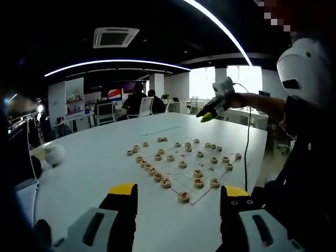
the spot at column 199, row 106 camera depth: 4568 millimeters.
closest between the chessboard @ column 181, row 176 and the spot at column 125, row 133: The chessboard @ column 181, row 176.
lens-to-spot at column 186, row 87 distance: 5410 millimeters.
